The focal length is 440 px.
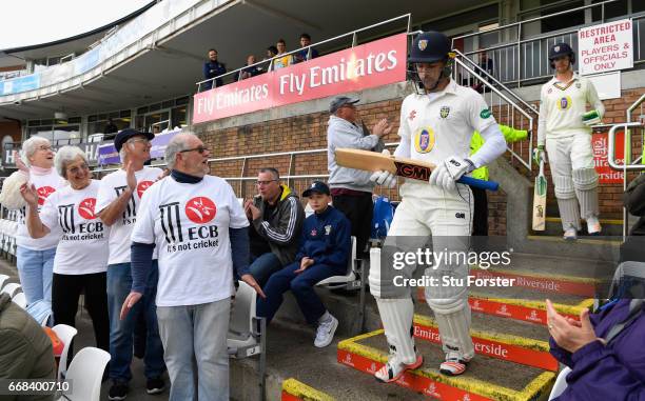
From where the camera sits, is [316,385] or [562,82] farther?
[562,82]

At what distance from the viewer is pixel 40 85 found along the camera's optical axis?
21.2 m

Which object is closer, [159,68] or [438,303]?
[438,303]

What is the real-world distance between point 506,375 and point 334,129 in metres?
2.61

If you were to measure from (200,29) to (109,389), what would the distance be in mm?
11305

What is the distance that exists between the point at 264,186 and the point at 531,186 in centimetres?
368

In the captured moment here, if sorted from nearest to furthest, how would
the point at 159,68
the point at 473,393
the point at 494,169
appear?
the point at 473,393 → the point at 494,169 → the point at 159,68

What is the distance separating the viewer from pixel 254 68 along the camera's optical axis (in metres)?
10.8

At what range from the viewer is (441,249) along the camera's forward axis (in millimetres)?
2510

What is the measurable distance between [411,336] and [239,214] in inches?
54.5

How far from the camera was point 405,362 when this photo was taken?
2646 mm

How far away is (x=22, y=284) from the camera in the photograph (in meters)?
4.45

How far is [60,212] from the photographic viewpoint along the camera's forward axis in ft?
12.4

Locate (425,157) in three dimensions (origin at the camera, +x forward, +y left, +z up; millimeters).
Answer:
(2748, -649, 273)

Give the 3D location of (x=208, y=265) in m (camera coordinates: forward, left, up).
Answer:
(2.80, 0.74, -0.42)

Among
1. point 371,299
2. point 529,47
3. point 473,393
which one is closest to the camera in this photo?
point 473,393

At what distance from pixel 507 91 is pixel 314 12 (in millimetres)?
6165

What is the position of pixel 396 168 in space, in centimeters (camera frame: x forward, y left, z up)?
(265, -45, 19)

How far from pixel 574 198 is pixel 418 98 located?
3017mm

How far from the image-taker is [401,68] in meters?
6.77

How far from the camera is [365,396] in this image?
2785mm

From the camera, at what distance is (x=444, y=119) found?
2670 mm

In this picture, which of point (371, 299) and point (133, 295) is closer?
point (133, 295)
